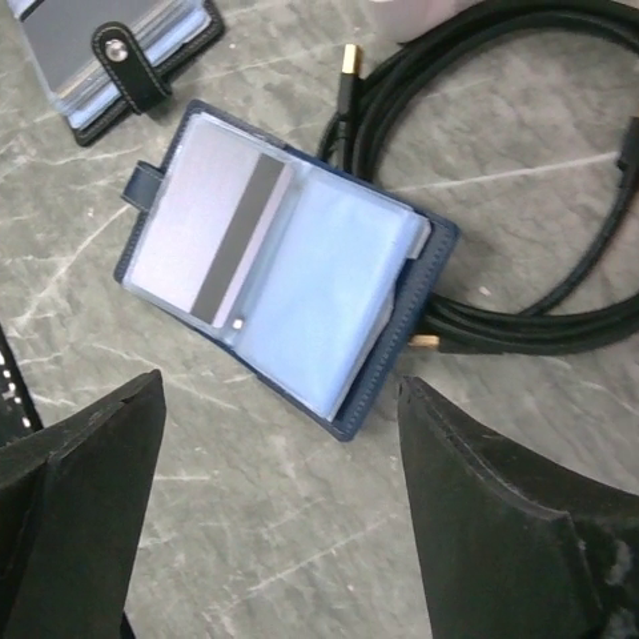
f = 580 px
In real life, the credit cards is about nine centimetres long.
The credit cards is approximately six centimetres in width.
